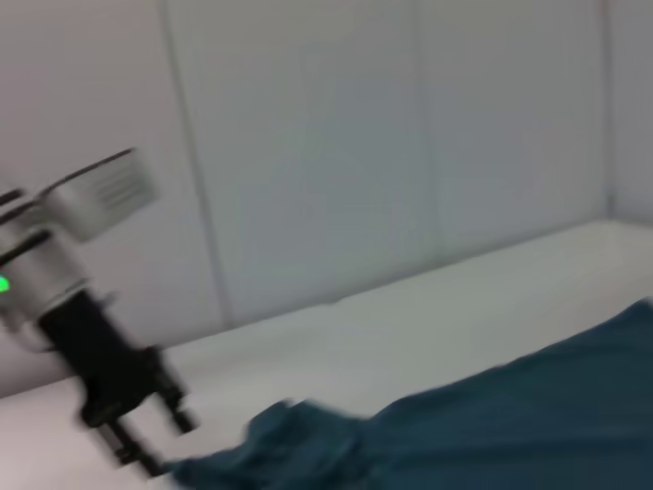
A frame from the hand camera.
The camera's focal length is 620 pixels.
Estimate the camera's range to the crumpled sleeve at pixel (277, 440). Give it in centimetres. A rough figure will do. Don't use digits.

Fifty-eight centimetres

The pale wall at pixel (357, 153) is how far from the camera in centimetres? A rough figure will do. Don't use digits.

Ninety-six centimetres

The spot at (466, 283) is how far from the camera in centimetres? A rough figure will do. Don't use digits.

Ninety-six centimetres

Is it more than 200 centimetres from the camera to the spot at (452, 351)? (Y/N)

N

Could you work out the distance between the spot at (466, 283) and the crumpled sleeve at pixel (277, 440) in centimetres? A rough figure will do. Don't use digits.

Forty-eight centimetres

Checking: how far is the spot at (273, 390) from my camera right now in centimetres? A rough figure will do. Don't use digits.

Seventy centimetres

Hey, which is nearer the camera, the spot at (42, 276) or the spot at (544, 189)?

The spot at (42, 276)

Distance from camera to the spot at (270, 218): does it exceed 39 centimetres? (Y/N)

Y

